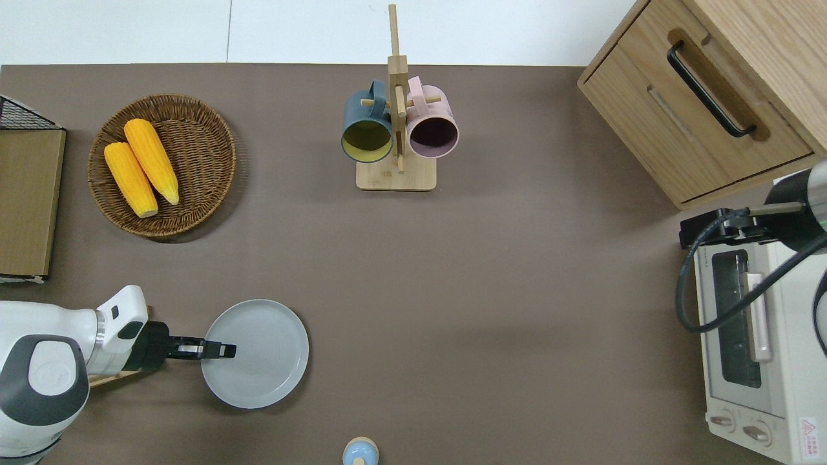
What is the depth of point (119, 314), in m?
0.602
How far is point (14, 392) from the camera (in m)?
0.471
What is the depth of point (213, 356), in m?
0.712
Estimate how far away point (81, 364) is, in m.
0.539
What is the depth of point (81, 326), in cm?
57.8
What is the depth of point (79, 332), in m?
0.574
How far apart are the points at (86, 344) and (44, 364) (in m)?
0.072
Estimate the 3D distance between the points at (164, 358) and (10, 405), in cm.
20.1
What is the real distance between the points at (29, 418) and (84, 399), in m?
0.056
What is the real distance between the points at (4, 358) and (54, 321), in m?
0.068
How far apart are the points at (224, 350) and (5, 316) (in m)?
0.300
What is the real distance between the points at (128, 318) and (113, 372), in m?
0.088
